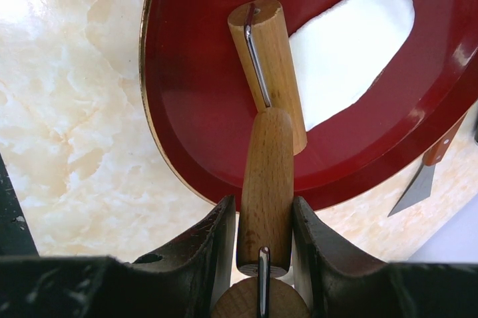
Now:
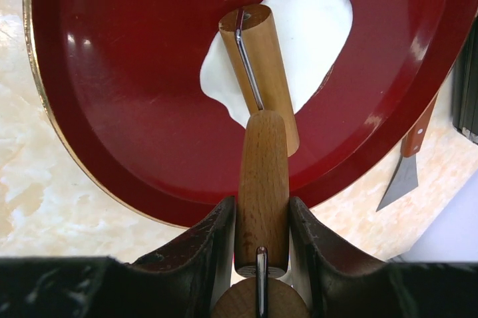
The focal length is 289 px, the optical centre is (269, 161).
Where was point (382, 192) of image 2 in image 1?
[397, 198]
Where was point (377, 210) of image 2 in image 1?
[389, 215]
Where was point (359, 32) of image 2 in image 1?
[414, 39]
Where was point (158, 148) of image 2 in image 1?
[214, 127]
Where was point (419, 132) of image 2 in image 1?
[445, 142]
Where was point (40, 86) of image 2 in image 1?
[143, 51]
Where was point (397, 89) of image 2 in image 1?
[434, 98]
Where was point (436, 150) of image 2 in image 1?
[453, 163]
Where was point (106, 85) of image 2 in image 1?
[185, 60]
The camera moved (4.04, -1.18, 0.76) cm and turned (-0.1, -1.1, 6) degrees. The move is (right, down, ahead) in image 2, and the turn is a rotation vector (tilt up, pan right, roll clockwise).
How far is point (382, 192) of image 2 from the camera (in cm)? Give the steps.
In image 1: (397, 198)
Lens distortion: small
With the camera's turn undone = (397, 198) rotated by (0.1, 1.1, -6) degrees = (407, 184)
Disparity in x = 407 - 382 = 25 px
Pixels from centre = 407 - 269 = 138 px
Depth = (focal length * move right - pixels from centre * move ahead) / disparity = (289 * 4.04 - 138 * 0.76) / 25 = (1167.56 - 104.88) / 25 = 1062.68 / 25 = 42.5 cm
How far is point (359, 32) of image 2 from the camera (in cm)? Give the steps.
In image 1: (414, 39)
Lens distortion: small
With the camera's turn undone = (414, 39) rotated by (0.1, 1.1, -6) degrees = (407, 22)
Disparity in x = 407 - 359 = 48 px
Pixels from centre = 407 - 269 = 138 px
Depth = (focal length * move right - pixels from centre * move ahead) / disparity = (289 * 4.04 - 138 * 0.76) / 48 = (1167.56 - 104.88) / 48 = 1062.68 / 48 = 22.1 cm
